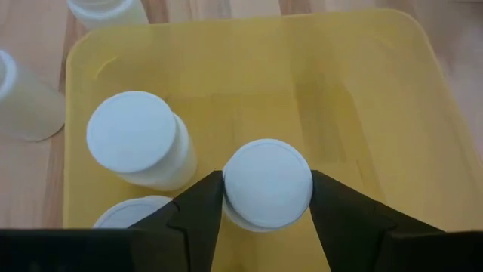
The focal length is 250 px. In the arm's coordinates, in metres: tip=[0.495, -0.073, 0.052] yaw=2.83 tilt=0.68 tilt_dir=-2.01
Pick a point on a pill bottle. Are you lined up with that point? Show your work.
Pill bottle: at (267, 183)
Spot straight below the gripper: (266, 179)
Error right in the image ≈ -0.002 m
Error up in the image ≈ -0.004 m
Image right, in the arm's axes = (cos(yaw), sin(yaw)) = (cos(2.83), sin(2.83)) = (-0.952, 0.307)
Image up, in the arm's axes = (-sin(yaw), cos(yaw)) = (-0.307, -0.952)
Move = error right × image right + error up × image up = -0.002 × (-0.952, 0.307) + (-0.004) × (-0.307, -0.952) = (0.003, 0.003) m
Target = tip + move = (0.495, -0.073) + (0.003, 0.003) = (0.498, -0.070) m
Length of the move = √(0.003² + 0.003²) = 0.004 m
Lined up (within 0.02 m)? 0.004 < 0.02, so yes
